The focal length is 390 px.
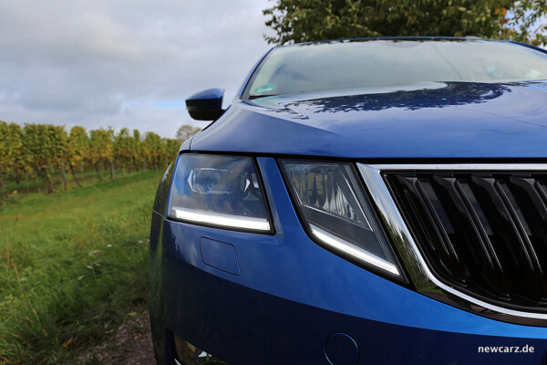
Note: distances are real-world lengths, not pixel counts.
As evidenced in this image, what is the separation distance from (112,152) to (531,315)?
154 feet

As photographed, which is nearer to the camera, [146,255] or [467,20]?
[146,255]

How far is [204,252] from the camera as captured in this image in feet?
3.43

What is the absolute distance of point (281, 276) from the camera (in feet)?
2.97

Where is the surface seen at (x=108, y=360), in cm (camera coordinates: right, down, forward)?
(-90, 98, 215)

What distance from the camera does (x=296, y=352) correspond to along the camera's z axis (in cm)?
87

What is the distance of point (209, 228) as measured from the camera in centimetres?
108

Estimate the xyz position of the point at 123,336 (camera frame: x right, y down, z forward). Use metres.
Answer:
(-0.93, 0.95, 2.42)

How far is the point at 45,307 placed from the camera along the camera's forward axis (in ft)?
8.86

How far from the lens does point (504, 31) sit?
31.6ft

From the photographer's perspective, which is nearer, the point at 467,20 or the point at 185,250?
the point at 185,250

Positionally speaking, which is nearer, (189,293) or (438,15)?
(189,293)

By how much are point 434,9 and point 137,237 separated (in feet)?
32.3

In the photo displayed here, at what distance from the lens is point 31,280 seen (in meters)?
3.62

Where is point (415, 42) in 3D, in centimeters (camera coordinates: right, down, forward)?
(94, -93, 261)

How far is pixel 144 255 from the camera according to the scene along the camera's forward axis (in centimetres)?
378

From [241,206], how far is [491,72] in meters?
1.83

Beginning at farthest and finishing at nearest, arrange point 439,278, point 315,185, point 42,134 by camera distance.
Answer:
1. point 42,134
2. point 315,185
3. point 439,278

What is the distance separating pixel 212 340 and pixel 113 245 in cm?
367

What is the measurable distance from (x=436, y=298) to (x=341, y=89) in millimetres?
1160

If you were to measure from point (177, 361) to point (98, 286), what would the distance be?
7.75ft

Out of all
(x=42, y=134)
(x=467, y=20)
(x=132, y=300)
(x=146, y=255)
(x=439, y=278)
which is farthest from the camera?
(x=42, y=134)

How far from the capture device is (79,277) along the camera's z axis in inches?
133
